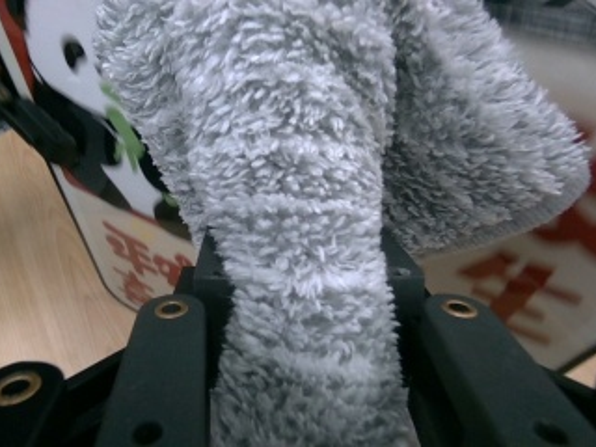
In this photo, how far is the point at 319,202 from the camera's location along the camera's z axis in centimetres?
7.2

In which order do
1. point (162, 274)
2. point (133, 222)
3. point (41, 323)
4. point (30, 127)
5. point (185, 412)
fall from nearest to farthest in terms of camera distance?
point (185, 412), point (30, 127), point (133, 222), point (162, 274), point (41, 323)

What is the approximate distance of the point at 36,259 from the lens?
0.396m

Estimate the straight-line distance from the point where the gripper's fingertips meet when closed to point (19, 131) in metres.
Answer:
0.191

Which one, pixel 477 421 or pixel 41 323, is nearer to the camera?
pixel 477 421

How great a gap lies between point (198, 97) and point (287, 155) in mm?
20

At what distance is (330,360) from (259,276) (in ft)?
0.061

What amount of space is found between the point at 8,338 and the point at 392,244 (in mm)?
418

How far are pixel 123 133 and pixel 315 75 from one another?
0.529 feet

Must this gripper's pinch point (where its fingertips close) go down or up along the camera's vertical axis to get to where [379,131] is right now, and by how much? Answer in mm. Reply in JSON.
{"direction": "up", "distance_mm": 24}

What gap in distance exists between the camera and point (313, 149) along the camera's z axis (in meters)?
0.071

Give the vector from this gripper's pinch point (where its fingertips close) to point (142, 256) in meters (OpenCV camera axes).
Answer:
(-0.111, 0.017, 0.173)

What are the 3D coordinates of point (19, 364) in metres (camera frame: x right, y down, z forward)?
(-0.042, 0.021, 0.057)

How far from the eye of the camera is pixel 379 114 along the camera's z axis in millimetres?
77

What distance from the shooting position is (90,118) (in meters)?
0.203

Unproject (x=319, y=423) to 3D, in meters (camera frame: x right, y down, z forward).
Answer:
(0.003, 0.034, 0.069)

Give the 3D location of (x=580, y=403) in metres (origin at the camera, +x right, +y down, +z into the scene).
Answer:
(0.044, 0.028, 0.068)

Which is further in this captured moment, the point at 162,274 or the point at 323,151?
the point at 162,274

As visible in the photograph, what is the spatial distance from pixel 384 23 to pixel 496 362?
0.195 ft

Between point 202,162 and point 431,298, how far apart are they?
0.164ft

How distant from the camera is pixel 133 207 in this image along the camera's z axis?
9.65 inches

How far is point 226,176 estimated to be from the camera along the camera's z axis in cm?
7.2

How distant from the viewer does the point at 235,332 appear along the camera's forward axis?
0.074 m

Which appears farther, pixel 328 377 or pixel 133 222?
pixel 133 222

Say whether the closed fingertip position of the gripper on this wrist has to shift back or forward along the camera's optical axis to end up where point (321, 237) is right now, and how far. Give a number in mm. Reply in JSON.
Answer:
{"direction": "back", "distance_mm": 41}

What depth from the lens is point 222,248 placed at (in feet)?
0.249

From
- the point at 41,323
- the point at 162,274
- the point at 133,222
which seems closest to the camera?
the point at 133,222
